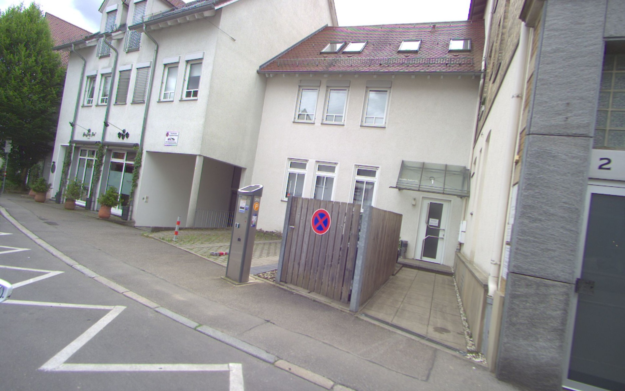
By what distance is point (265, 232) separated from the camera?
1307 centimetres

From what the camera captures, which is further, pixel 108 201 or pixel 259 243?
pixel 108 201

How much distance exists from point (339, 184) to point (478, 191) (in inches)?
222

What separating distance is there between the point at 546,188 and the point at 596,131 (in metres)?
0.70

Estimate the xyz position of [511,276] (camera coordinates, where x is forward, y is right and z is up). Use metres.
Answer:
(3.42, 2.10, -0.73)

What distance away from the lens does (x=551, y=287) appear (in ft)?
10.6

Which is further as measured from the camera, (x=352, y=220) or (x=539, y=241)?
(x=352, y=220)

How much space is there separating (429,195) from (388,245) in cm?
558

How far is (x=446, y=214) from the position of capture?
11.3 m

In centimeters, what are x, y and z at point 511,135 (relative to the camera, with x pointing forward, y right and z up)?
(404, 249, 83)

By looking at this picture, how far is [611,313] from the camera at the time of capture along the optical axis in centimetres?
334

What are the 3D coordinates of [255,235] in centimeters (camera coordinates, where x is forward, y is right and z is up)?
(582, -106, -54)

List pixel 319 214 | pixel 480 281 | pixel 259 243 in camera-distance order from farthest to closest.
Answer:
pixel 259 243, pixel 319 214, pixel 480 281

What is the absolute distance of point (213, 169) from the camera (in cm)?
1610

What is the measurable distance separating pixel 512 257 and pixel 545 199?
763 millimetres

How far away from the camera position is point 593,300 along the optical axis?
3.41 metres

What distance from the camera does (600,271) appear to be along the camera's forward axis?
340 centimetres

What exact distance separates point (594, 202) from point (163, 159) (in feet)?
46.2

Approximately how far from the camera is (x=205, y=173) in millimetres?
15752

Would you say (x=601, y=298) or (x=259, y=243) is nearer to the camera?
(x=601, y=298)

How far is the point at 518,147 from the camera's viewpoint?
4003 millimetres

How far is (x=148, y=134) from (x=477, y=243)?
12.5 m

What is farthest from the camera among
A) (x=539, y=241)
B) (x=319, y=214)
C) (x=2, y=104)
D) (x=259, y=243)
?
(x=2, y=104)
